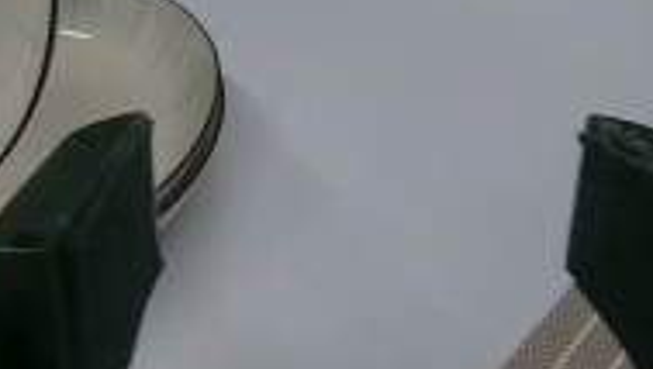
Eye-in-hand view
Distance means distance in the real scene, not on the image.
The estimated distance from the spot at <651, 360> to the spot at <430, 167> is 8.1 inches.
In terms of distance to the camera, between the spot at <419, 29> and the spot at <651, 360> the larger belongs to the spot at <419, 29>.
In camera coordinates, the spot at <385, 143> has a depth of 11.9 inches.
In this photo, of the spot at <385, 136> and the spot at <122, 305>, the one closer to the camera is the spot at <122, 305>.
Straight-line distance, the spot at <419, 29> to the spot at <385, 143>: 3.3 inches.
